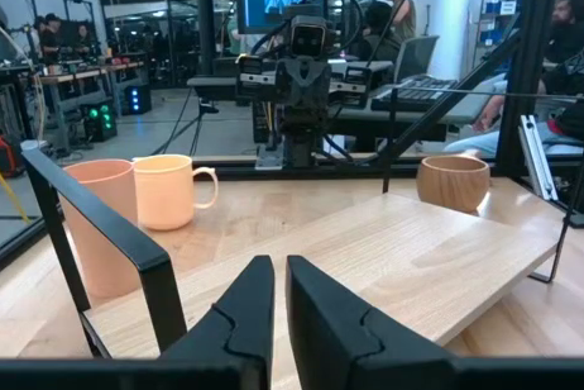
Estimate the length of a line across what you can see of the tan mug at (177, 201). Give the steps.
Actual span ≈ 10.6 cm
Endpoints: (174, 155), (180, 227)
Span in pixels = √((180 - 174)² + (227 - 155)²) = 72 px
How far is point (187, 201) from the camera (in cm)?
57.0
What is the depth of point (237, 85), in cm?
57.7
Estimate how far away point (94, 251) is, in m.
0.405
